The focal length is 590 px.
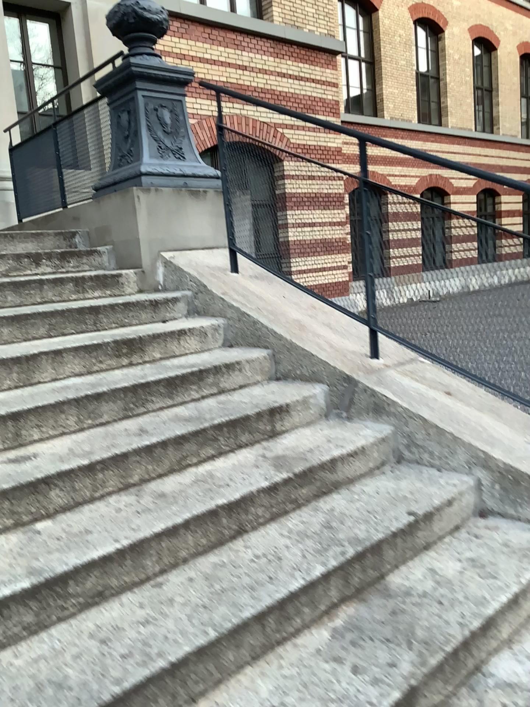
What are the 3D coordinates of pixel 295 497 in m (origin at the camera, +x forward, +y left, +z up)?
(2.01, -0.11, -0.52)

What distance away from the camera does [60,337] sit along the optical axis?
262cm

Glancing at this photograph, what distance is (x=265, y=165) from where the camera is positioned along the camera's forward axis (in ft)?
10.1

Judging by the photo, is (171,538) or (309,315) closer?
(171,538)

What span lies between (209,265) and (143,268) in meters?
0.39

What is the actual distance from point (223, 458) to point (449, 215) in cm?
132

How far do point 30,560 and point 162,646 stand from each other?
419 mm

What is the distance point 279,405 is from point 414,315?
72cm

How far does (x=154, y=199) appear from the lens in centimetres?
343

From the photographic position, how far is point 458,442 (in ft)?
7.27

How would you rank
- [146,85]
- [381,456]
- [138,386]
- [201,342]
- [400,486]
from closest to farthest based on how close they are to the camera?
[400,486] → [381,456] → [138,386] → [201,342] → [146,85]

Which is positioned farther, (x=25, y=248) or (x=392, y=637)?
(x=25, y=248)

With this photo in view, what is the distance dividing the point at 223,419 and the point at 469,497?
0.92 meters

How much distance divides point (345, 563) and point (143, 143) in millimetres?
2786

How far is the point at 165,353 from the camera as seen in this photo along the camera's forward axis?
272cm

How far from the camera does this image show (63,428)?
2.09 meters

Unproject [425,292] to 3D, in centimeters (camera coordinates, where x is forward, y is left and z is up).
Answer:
(250, -69, 23)

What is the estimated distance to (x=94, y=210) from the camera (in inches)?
145

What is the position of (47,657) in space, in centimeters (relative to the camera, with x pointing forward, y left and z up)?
(132, 49, -70)

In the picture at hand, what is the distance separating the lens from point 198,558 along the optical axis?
1.73 meters

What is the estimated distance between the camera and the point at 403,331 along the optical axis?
8.52ft

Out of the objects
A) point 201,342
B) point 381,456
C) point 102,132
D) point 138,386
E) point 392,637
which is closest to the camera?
point 392,637

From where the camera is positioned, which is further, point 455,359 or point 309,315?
point 309,315
